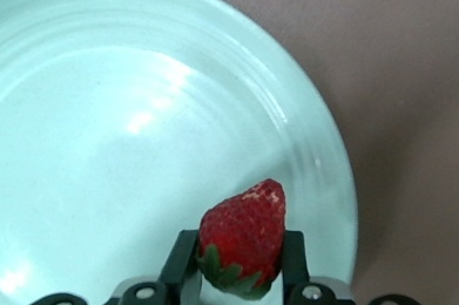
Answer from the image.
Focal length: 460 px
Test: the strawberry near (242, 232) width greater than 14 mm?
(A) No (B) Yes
(B)
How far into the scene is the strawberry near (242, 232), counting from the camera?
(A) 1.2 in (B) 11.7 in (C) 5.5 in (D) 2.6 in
(C)
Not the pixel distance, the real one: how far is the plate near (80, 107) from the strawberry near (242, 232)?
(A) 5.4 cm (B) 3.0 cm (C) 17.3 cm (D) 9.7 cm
(D)
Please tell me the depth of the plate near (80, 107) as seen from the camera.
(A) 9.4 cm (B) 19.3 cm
(B)
